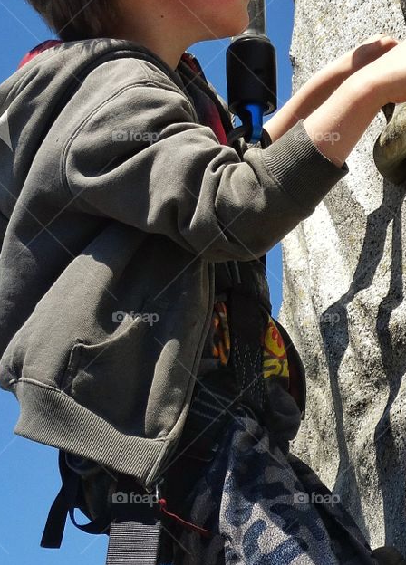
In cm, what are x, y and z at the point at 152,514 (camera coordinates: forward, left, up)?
(204, 8, -37)

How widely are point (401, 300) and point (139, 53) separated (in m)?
0.77

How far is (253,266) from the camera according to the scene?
2.29 metres

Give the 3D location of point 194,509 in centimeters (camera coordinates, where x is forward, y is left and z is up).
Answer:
(204, 1, -36)

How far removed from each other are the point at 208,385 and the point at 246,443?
0.39ft

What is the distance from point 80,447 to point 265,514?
31 centimetres

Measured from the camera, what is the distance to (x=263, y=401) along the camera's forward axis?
2.22 m

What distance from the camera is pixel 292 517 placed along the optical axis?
201 centimetres

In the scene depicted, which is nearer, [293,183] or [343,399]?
[293,183]

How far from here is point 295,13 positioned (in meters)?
3.48

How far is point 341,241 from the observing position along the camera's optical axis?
295cm

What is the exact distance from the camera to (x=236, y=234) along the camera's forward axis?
1897mm

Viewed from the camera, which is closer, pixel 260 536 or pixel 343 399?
pixel 260 536

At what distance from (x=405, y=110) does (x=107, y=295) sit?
0.81 metres

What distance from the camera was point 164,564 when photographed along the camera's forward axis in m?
2.16

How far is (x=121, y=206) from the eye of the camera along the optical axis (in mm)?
1987

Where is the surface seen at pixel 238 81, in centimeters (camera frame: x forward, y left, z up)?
(277, -8, 44)

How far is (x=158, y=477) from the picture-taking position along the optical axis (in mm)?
1915

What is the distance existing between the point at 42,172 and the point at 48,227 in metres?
0.10

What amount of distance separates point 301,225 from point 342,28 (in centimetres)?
50
